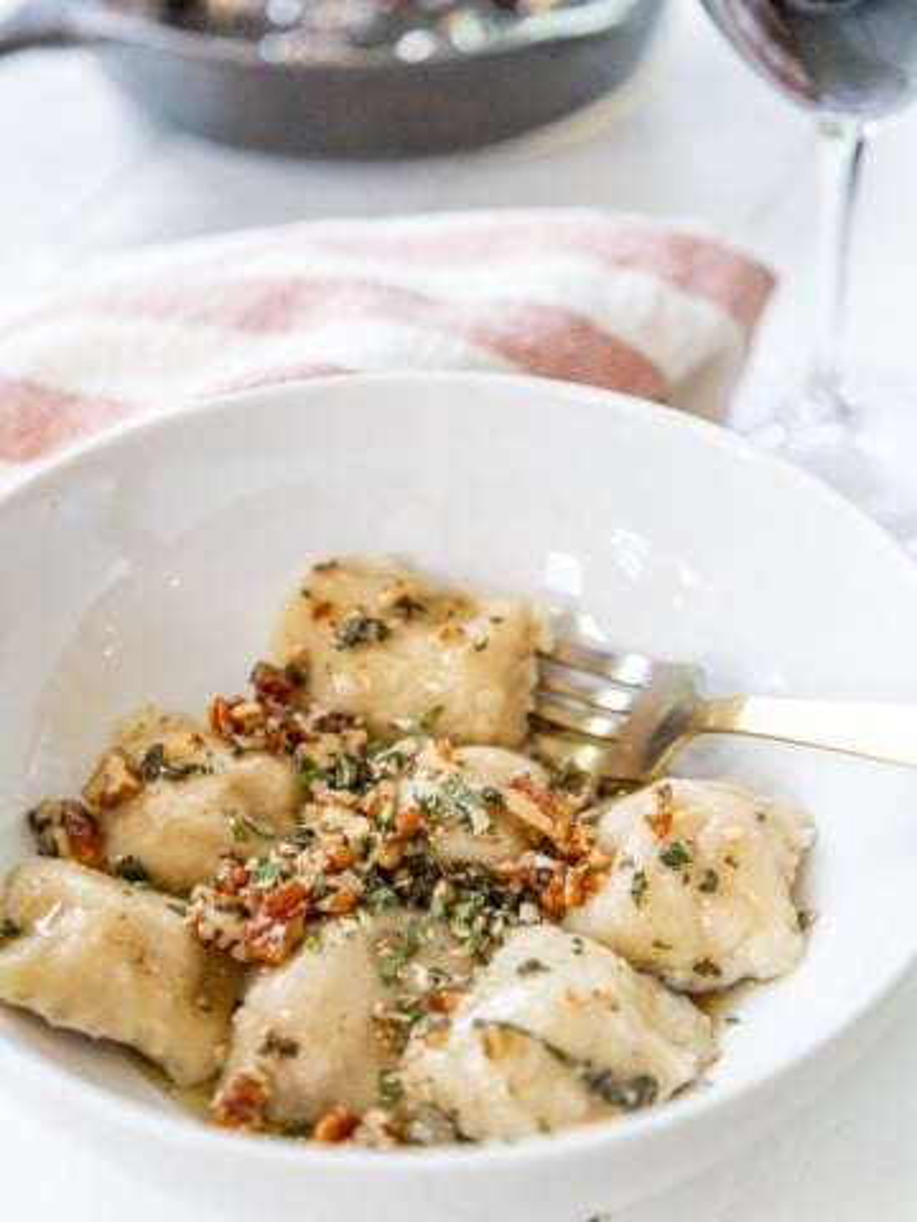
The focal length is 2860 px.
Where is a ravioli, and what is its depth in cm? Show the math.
Position in the image: (556, 1042)
Edges: (403, 1070), (704, 1014)
Span in the image = sqrt((704 - 403)^2 + (1070 - 1014)^2) = 306 px
Real span: about 5.1 cm
Depth = focal length * real span / span in the image = 2860 * 5.1 / 306 = 47.7 cm
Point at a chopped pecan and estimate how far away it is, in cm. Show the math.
Position in the image: (278, 920)
Edges: (255, 961), (304, 879)
Span in the image = sqrt((304 - 255)^2 + (961 - 879)^2) = 96 px
Real span: about 1.7 cm
Depth = focal length * real span / span in the image = 2860 * 1.7 / 96 = 50.6 cm
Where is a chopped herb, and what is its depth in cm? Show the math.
Position in the image: (169, 770)
Edges: (141, 762), (212, 770)
Span in the image = sqrt((212 - 141)^2 + (770 - 762)^2) = 71 px
Real span: about 1.4 cm
Depth = focal length * real span / span in the image = 2860 * 1.4 / 71 = 56.4 cm
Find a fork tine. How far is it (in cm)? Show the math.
Position in the image: (602, 663)
Edges: (538, 655), (650, 673)
Span in the image = sqrt((650 - 538)^2 + (673 - 655)^2) = 113 px
Real span: about 2.3 cm
Depth = focal length * real span / span in the image = 2860 * 2.3 / 113 = 58.2 cm
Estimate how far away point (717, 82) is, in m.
0.877
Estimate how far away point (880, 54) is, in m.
0.605
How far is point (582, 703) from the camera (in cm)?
57.5
